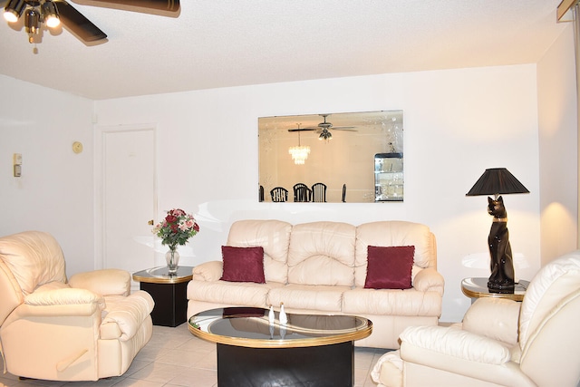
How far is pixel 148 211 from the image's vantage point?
5.58 m

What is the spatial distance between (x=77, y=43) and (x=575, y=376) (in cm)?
402

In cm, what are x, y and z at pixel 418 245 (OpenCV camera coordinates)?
(120, 48, 400)

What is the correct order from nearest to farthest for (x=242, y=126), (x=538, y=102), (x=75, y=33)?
1. (x=75, y=33)
2. (x=538, y=102)
3. (x=242, y=126)

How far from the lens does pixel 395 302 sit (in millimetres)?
3525

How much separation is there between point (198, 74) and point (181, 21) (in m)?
1.44

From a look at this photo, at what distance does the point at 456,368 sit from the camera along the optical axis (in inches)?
77.7

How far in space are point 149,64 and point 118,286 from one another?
2147 mm

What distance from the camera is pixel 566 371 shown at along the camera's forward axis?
179 cm

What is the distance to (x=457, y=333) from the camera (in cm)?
205

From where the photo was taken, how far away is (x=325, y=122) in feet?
15.8

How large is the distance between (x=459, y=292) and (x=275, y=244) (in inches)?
77.4

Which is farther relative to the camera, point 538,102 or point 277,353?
point 538,102

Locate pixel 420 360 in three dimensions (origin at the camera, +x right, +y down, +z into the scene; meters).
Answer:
(0.62, 0.80, 2.05)

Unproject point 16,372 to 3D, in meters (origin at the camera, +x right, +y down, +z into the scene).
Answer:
(-1.90, 1.24, 2.99)

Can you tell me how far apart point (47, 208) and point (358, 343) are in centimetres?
386

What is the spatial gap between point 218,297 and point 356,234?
146cm

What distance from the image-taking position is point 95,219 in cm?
577

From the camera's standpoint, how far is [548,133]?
3.92 metres

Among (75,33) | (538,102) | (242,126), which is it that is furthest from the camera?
(242,126)

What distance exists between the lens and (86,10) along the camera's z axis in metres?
2.97

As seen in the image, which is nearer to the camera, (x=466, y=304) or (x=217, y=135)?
(x=466, y=304)

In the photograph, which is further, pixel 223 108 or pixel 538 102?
pixel 223 108
